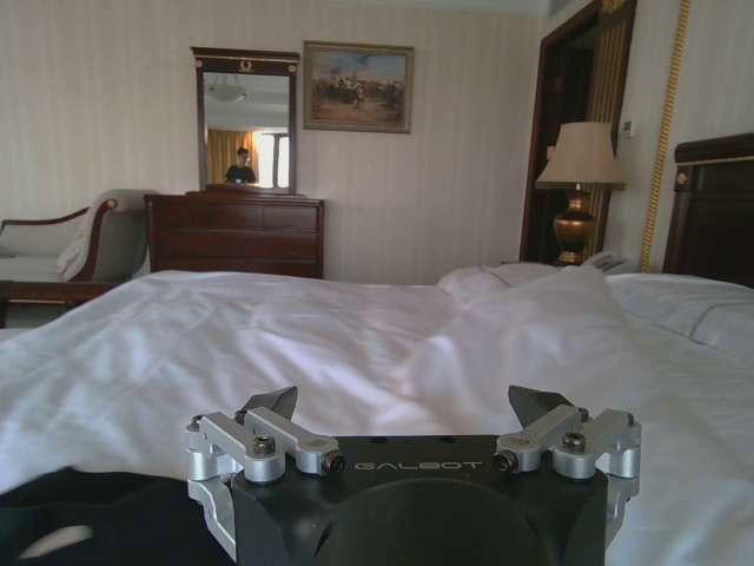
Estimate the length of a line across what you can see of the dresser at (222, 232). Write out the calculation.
Physical size ≈ 113.5 cm
Opposite edges: (147, 229), (321, 237)
Size in pixels = √((321 − 147)² + (237 − 229)²) = 174 px
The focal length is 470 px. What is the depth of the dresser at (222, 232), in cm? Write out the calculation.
Distance from the camera = focal length × physical size / size in pixels = 470 × 113.5 / 174 = 306.6 cm
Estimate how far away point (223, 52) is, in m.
3.194
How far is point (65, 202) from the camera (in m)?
3.384
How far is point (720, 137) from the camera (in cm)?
176.2
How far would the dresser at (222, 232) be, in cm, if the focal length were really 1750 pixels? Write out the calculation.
Distance from the camera = focal length × physical size / size in pixels = 1750 × 113.5 / 174 = 1141.5 cm
